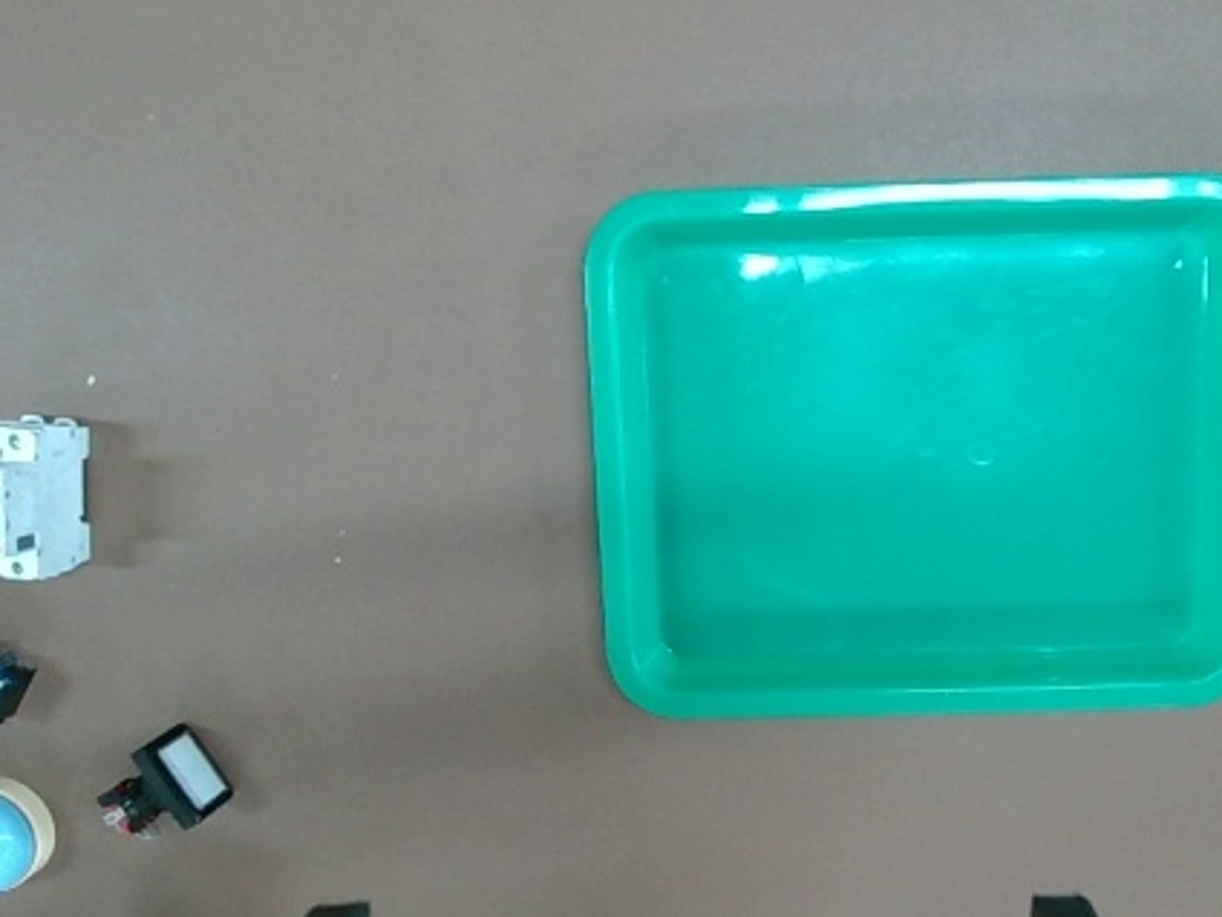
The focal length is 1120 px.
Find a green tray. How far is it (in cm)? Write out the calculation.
Position in the image: (932, 433)
Edges: (929, 182), (941, 709)
Size in the image = √((941 - 929)² + (709 - 182)²) = 527 px
Real size ≈ 26.1 cm
Distance from the camera = focal length × real size / size in the image = 1120 × 26.1 / 527 = 55.5 cm
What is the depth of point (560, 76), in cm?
54.8
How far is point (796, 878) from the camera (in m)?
0.616
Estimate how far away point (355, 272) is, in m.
0.568
